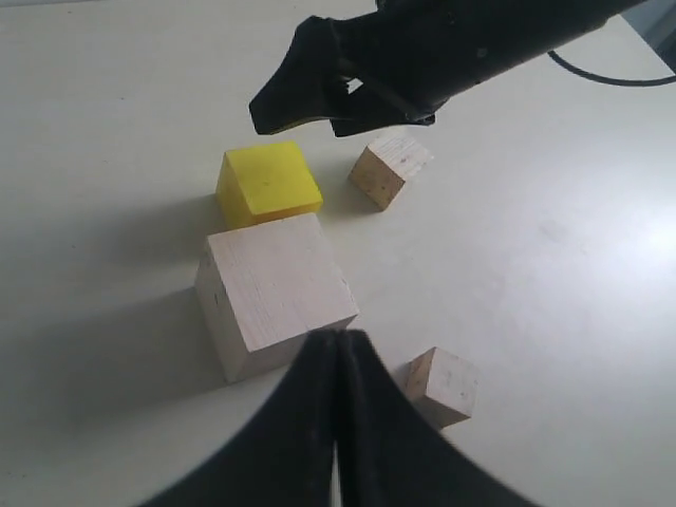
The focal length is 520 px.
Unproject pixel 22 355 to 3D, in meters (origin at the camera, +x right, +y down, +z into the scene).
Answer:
(-0.202, 0.081, 0.339)

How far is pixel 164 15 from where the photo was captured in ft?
1.75

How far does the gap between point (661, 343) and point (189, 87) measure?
20.69 inches

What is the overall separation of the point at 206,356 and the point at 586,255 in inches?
15.87

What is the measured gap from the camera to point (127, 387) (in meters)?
0.35

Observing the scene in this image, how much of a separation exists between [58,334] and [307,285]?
6.73 inches

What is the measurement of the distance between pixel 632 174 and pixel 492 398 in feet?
1.26

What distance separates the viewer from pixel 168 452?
13.24 inches

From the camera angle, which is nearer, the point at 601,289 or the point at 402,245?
the point at 402,245

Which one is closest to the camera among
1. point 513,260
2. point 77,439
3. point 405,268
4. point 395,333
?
point 77,439

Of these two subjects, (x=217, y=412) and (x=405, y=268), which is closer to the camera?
(x=217, y=412)

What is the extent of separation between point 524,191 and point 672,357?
21.6 centimetres

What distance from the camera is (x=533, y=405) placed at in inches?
17.30

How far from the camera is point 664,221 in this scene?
0.62 metres

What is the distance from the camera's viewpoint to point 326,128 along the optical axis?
526mm

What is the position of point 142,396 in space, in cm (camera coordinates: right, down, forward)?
(-12.9, 11.1, 34.8)

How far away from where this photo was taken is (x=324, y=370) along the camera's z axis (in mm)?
95

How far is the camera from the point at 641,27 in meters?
1.39

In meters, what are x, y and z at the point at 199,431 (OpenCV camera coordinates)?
(-0.091, 0.134, 0.348)

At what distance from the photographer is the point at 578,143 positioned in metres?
0.65

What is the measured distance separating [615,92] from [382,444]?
0.80 m

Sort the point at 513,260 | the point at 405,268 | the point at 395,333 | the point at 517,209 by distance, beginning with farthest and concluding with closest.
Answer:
the point at 517,209
the point at 513,260
the point at 405,268
the point at 395,333

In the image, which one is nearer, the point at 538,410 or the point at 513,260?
the point at 538,410
